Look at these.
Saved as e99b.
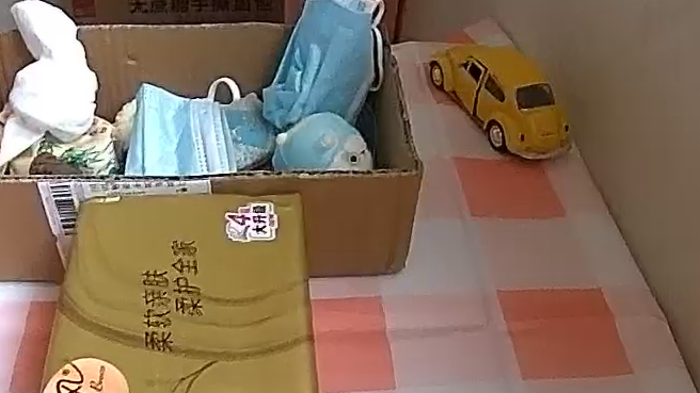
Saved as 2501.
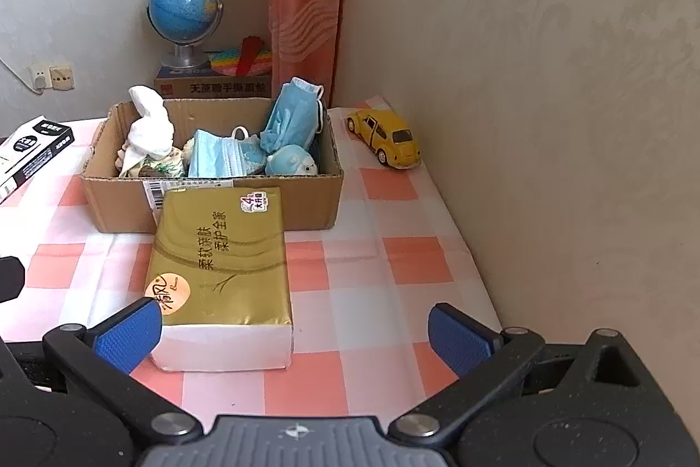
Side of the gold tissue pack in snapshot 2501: left.
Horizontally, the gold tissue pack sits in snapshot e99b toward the left.
